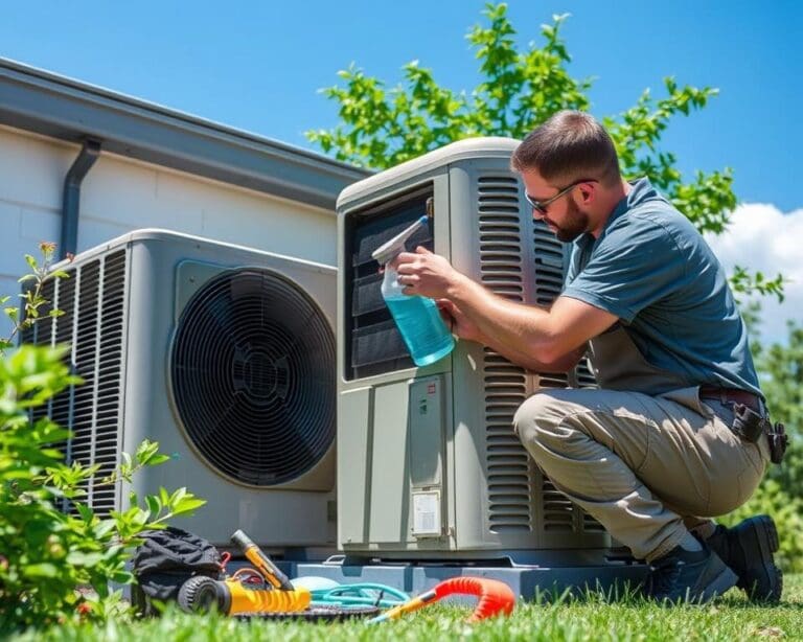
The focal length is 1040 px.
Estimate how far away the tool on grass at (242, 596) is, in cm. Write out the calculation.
Edges: (178, 592), (309, 604)
Real size ≈ 28.9 cm
Size in the image = √((309 - 178)² + (604 - 592)²) = 132 px
Distance = focal length × real size / size in the image = 1040 × 28.9 / 132 = 227.7 cm
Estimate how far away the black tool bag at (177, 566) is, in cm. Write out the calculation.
Edges: (133, 571), (223, 571)
Real size ≈ 20.5 cm
Size in the image = 223 - 133 = 90 px
Distance = focal length × real size / size in the image = 1040 × 20.5 / 90 = 236.9 cm
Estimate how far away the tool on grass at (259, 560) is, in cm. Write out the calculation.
Edges: (234, 532), (289, 590)
Real size ≈ 19.7 cm
Size in the image = √((289 - 234)² + (590 - 532)²) = 80 px
Distance = focal length × real size / size in the image = 1040 × 19.7 / 80 = 256.1 cm
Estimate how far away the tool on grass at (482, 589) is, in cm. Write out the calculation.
Edges: (377, 616), (511, 613)
Real size ≈ 26.3 cm
Size in the image = √((511 - 377)² + (616 - 613)²) = 134 px
Distance = focal length × real size / size in the image = 1040 × 26.3 / 134 = 204.1 cm
